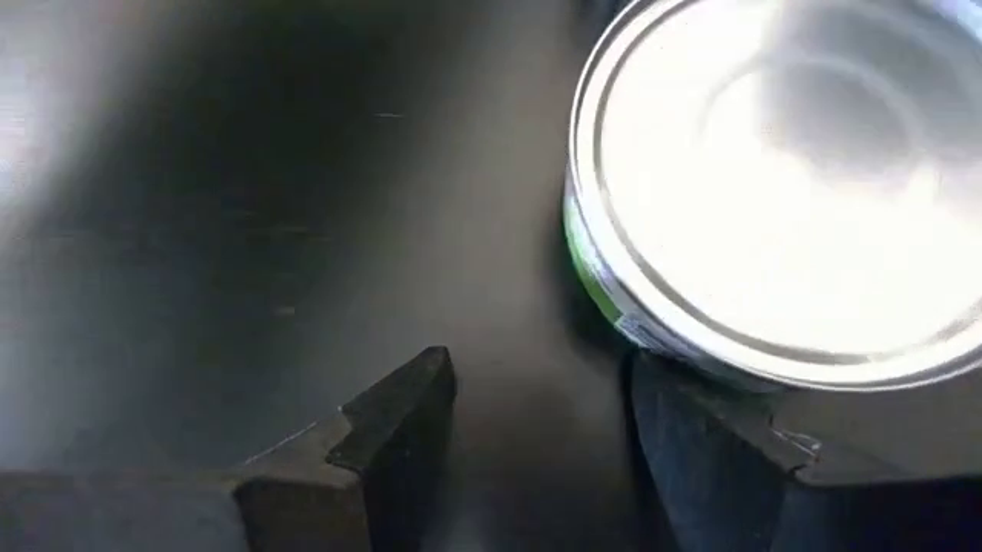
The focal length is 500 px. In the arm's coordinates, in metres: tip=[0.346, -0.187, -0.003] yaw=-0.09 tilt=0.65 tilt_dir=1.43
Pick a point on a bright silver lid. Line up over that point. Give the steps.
Bright silver lid: at (775, 144)
Going straight down, the gripper lands at: (540, 367)
Error right in the picture ≈ 0.042 m
Error up in the picture ≈ 0.038 m
Picture right, in the arm's axes = (cos(yaw), sin(yaw)) = (cos(-0.09), sin(-0.09)) = (0.996, -0.090)
Picture up, in the arm's axes = (-sin(yaw), cos(yaw)) = (0.090, 0.996)
Move = error right · picture right + error up · picture up = 0.042 · (0.996, -0.090) + 0.038 · (0.090, 0.996) = (0.045, 0.034) m
Target = tip + move = (0.346, -0.187) + (0.045, 0.034) = (0.391, -0.153) m
Length of the move = √(0.045² + 0.034²) = 0.056 m
Already lined up (within 0.02 m)? 0.056 ≥ 0.02, so no
